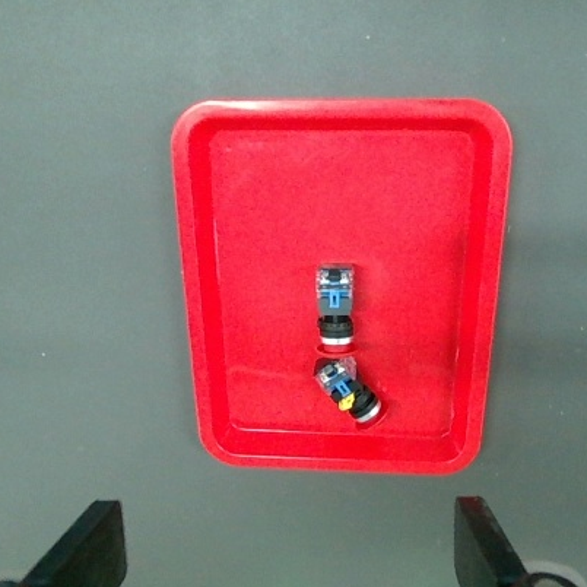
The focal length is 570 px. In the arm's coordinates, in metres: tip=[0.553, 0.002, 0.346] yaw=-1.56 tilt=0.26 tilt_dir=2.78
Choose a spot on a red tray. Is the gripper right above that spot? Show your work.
Red tray: at (389, 187)
Going straight down, the gripper lands at: (352, 265)
Offset right in the image ≈ 0.030 m
Offset up in the image ≈ 0.065 m
Image right, in the arm's axes = (cos(yaw), sin(yaw)) = (cos(-1.56), sin(-1.56)) = (0.011, -1.000)
Image up, in the arm's axes = (-sin(yaw), cos(yaw)) = (1.000, 0.011)
Move = offset right · image right + offset up · image up = 0.030 · (0.011, -1.000) + 0.065 · (1.000, 0.011) = (0.065, -0.029) m
New position = tip + move = (0.553, 0.002) + (0.065, -0.029) = (0.618, -0.027) m
Distance to move = √(0.065² + (-0.029)²) = 0.071 m
Lined up (within 0.02 m)? 0.071 ≥ 0.02, so no
